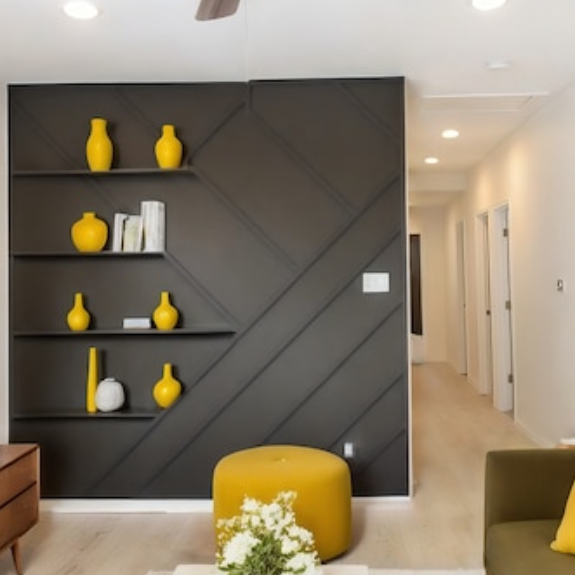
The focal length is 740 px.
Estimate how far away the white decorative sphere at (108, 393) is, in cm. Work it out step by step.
Endpoints: (110, 377), (110, 412)
Real size ≈ 21.6 cm
Apparent size = 412 - 377 = 35 px
Depth = focal length × real size / apparent size = 740 × 21.6 / 35 = 456.7 cm
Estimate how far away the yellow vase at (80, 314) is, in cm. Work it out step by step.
Endpoints: (74, 293), (87, 330)
Real size ≈ 24.2 cm
Apparent size = √((87 - 74)² + (330 - 293)²) = 39 px
Depth = focal length × real size / apparent size = 740 × 24.2 / 39 = 459.2 cm
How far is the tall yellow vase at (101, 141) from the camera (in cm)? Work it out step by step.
Endpoints: (100, 117), (100, 172)
Real size ≈ 34.3 cm
Apparent size = 172 - 117 = 55 px
Depth = focal length × real size / apparent size = 740 × 34.3 / 55 = 461.5 cm
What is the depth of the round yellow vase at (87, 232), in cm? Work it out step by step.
Endpoints: (89, 211), (89, 253)
Real size ≈ 25.9 cm
Apparent size = 253 - 211 = 42 px
Depth = focal length × real size / apparent size = 740 × 25.9 / 42 = 456.3 cm
